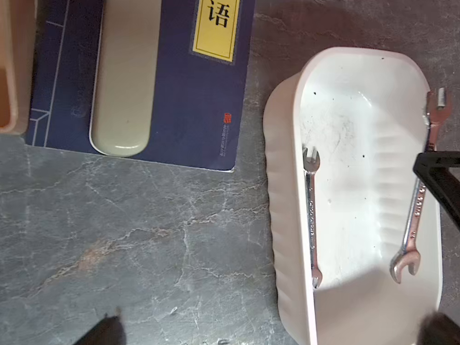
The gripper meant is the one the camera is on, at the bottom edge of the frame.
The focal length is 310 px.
Input: how much do we shift the wrist sideways to center the fingers on the wrench
(Unit: cm) Reply in plain English.
Output: For the fingers to line up with the wrench, the hand should shift 12.4 centimeters right.
Input: Compute the x-y correction (end-effector frame, no approach) needed to point the gripper at the cream case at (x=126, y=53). (Unit: cm) Reply in plain English.
Output: In the wrist camera view, aligning the jaws with the cream case takes a move of 8.0 centimeters left and 5.8 centimeters up.
Input: Report the distance the wrench lies ahead of the fingertips along the gripper's heading. (Unit: cm) Reply in plain English.
Output: The axial distance from the jaws to the wrench is 15.7 centimeters.
